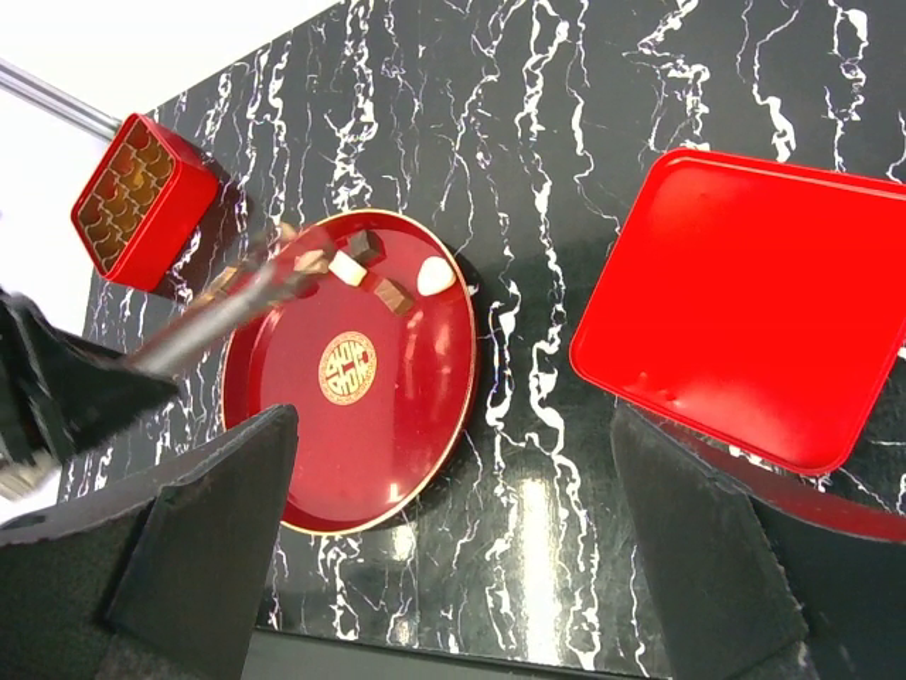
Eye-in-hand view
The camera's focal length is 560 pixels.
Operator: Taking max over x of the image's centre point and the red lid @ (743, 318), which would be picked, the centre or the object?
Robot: The object.
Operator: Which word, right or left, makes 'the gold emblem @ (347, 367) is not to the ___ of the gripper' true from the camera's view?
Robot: Right.
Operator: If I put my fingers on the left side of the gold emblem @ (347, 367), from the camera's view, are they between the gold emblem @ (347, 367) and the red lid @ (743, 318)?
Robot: No.
